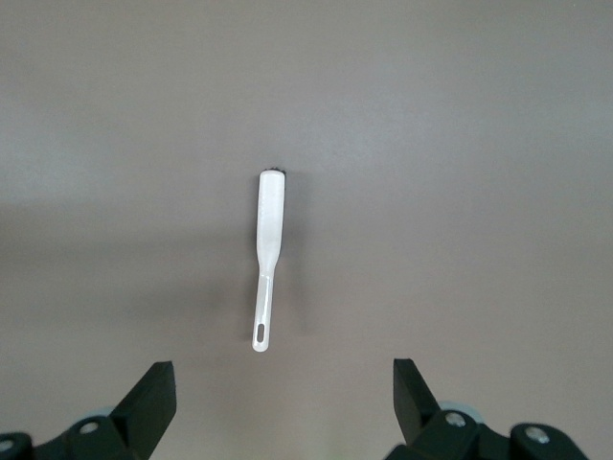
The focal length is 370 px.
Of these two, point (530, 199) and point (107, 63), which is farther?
point (530, 199)

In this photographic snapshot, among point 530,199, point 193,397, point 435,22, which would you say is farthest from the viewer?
point 193,397

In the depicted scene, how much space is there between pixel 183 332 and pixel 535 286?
616 mm

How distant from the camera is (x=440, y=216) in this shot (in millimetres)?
618

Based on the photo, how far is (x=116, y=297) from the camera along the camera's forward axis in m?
0.629

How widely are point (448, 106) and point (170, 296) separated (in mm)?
558

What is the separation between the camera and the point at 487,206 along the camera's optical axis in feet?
2.024

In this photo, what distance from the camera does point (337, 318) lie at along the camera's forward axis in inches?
25.22

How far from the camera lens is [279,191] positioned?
22.13 inches

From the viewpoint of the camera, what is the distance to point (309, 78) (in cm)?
58.2

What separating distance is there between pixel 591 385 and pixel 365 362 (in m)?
0.416

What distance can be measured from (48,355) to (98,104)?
437 mm

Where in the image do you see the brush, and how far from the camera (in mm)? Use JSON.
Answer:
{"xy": [268, 240], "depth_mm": 573}

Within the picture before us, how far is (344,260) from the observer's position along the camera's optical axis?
62.6 cm

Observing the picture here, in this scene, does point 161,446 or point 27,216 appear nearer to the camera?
point 27,216

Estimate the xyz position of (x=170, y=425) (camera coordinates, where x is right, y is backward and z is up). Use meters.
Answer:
(-0.251, -0.665, -0.352)

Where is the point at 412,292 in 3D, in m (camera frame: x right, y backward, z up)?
(0.178, -0.636, -0.105)

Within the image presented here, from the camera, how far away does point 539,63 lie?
0.585m
